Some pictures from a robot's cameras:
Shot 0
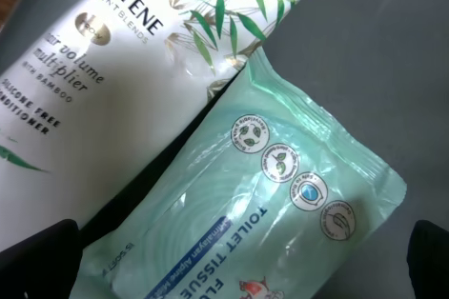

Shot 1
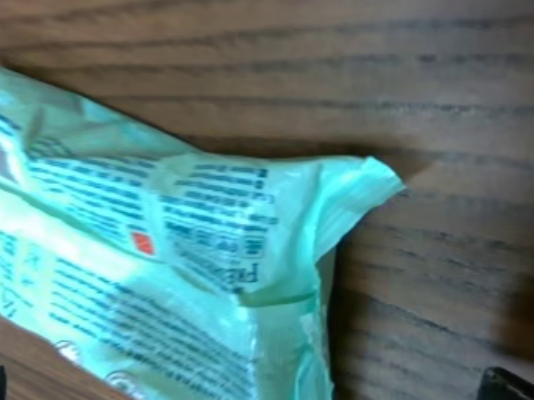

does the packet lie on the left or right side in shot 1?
Left
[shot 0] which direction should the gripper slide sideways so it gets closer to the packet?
Left
